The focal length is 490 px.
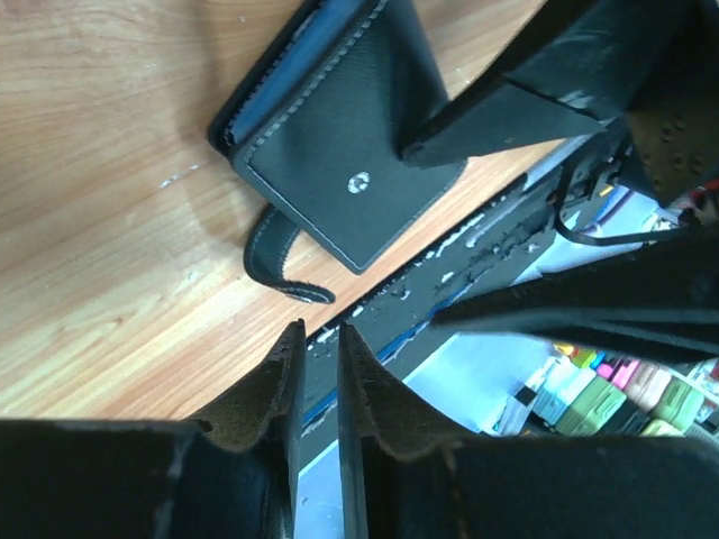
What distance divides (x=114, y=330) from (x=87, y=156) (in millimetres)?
61

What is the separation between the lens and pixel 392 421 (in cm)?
7.7

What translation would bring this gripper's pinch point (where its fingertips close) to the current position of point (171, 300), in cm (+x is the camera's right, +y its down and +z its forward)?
(-5.3, -0.8, 1.5)

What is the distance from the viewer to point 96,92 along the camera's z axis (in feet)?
0.365

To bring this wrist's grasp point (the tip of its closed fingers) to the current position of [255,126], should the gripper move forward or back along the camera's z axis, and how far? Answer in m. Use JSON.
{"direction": "back", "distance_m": 0.019}

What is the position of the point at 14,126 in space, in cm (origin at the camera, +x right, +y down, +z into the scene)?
(-7.7, -3.2, 10.2)

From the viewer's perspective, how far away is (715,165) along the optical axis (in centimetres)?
13.5

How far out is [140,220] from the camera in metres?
0.138

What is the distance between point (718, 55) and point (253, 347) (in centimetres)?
18.5

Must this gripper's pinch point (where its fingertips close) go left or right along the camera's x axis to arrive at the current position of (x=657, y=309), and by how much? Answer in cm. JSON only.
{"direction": "right", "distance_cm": 7.6}

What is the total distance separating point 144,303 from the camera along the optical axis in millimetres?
156

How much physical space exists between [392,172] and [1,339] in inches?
5.33

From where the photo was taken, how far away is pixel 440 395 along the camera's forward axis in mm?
463

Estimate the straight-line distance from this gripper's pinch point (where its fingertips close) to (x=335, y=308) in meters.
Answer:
0.096

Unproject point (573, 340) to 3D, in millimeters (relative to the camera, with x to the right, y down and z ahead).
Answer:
(65, 22, 152)

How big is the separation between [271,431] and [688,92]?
0.477 ft

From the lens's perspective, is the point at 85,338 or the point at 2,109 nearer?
the point at 2,109

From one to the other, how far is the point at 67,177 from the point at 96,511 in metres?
0.111

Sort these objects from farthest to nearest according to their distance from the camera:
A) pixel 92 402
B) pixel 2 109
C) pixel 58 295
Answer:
pixel 92 402 > pixel 58 295 > pixel 2 109

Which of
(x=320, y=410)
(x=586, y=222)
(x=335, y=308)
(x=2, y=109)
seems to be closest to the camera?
(x=2, y=109)

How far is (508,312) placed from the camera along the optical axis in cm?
13.6

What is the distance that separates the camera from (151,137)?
0.417 feet

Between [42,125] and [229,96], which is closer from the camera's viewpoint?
[42,125]

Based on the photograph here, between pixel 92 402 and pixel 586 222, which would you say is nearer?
pixel 92 402

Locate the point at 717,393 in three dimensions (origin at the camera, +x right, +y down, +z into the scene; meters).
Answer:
(2.866, 0.998, 4.051)

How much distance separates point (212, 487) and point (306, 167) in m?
0.125

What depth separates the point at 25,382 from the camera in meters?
0.139
